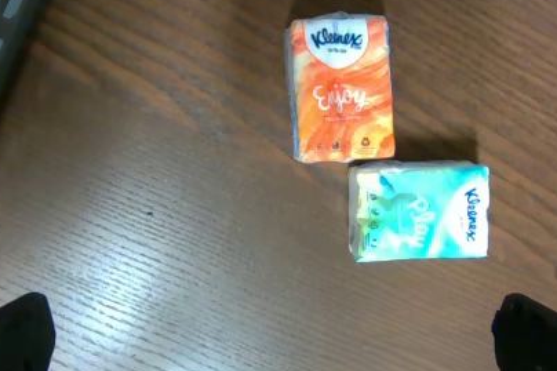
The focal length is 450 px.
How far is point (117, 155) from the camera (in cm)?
25.3
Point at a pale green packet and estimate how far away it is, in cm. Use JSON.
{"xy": [418, 202], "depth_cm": 23.7}
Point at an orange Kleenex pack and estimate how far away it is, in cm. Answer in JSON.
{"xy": [338, 43], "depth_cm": 22.9}
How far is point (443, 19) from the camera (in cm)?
26.1
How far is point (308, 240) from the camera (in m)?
0.267
